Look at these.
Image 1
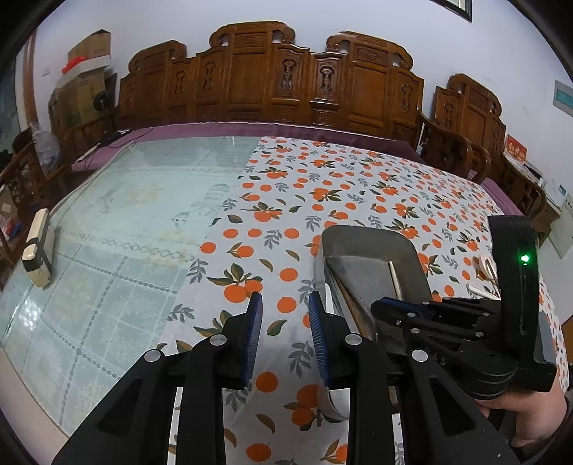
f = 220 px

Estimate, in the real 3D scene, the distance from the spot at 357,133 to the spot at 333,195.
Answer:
36.2 inches
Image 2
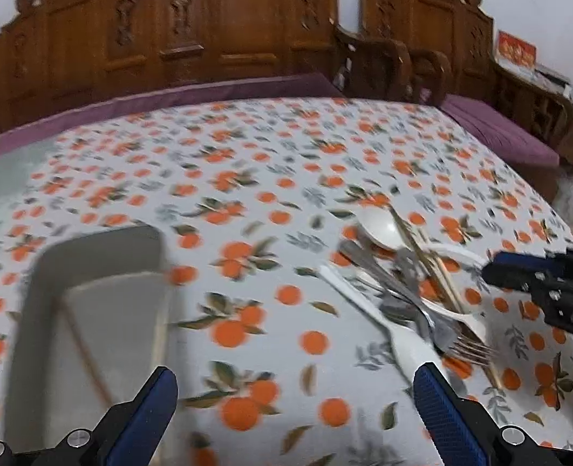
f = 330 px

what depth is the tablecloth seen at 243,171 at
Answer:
16.5 inches
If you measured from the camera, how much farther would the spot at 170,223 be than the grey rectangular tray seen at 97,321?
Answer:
3.9 inches
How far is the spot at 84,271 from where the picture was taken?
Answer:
10.2 inches
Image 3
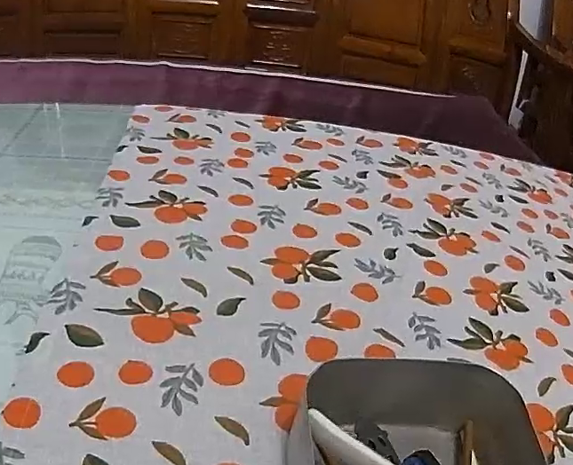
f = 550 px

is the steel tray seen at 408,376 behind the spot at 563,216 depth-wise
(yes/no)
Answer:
no
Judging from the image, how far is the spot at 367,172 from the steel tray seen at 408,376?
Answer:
13.0 inches
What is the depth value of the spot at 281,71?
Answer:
49.3 inches
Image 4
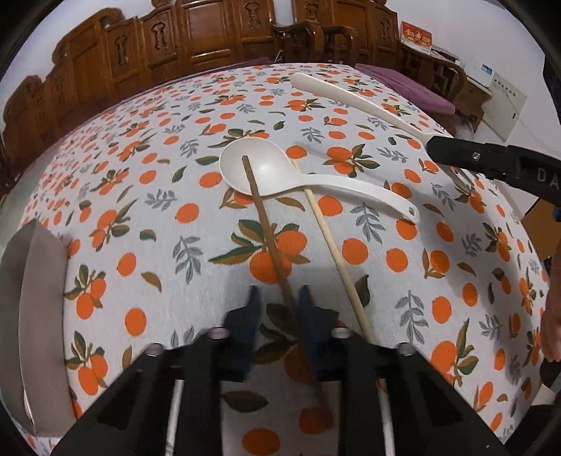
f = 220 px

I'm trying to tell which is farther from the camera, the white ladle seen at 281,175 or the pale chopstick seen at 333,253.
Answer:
the white ladle
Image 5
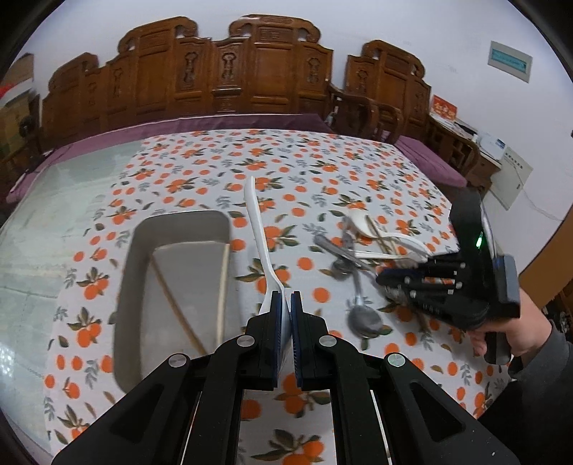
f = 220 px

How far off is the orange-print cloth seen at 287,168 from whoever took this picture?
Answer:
17.7 inches
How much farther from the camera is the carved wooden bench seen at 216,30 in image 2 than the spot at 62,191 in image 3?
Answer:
23.9 inches
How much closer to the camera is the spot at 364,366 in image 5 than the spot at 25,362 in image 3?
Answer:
8.9 inches
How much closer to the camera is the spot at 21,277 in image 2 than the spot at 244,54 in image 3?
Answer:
37.7 inches
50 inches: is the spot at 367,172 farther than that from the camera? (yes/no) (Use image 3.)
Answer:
no
